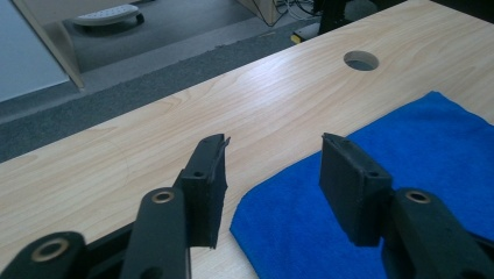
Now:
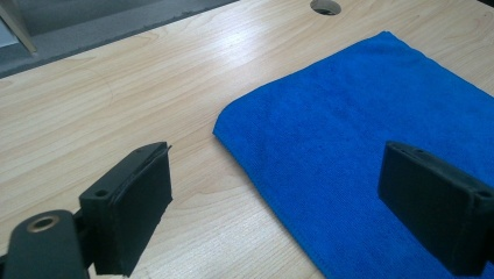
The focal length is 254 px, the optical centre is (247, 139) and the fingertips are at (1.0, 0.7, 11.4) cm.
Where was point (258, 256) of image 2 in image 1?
out of view
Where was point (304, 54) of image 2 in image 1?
[337, 120]
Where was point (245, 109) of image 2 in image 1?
[267, 198]
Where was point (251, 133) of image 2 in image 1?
[273, 232]
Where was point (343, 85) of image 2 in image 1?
[384, 163]
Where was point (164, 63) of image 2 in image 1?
[184, 134]
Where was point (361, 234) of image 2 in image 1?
out of view
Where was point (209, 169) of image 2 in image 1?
[224, 276]
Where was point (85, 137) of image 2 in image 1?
[96, 226]
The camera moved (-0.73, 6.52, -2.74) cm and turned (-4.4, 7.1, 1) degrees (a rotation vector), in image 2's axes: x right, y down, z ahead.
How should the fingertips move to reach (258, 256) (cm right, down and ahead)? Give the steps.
Same point in image 1: out of view, so can't triangulate
Depth by eye ≈ 19.0 cm
Right of the camera = (x − centre x) × depth / focal length = (258 − 247) × 19.0 / 254 = 0.8 cm
Down from the camera = (y − centre y) × depth / focal length = (256 − 139) × 19.0 / 254 = 8.8 cm
From the fingertips = (right, down, depth) − fingertips = (0.8, 8.8, 19.0) − (1.0, 0.7, 11.4) = (-0.2, 8.1, 7.6) cm
Would the fingertips close on that exact spot? no
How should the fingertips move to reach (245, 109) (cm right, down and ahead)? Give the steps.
Same point in image 1: (267, 198)
Lens distortion: small
Corrected for the turn = (267, 198) rotated by (4.4, -7.1, -1) degrees = (236, 178)
Shift in y = 178 − 109 = 69 px
Pixels from centre = 178 − 139 = 39 px
Depth = (focal length × move down − pixels from centre × move ahead) / shift = (254 × 6.52 − 39 × (-2.74)) / 69 = (1656.08 − (-106.86)) / 69 = 1762.94 / 69 = 25.5 cm
Right of the camera = (x − centre x) × depth / focal length = (245 − 247) × 25.5 / 254 = -0.2 cm
Down from the camera = (y − centre y) × depth / focal length = (109 − 139) × 25.5 / 254 = -3.0 cm
From the fingertips = (right, down, depth) − fingertips = (-0.2, -3.0, 25.5) − (1.0, 0.7, 11.4) = (-1.2, -3.7, 14.1) cm
Would the fingertips close on that exact spot? no
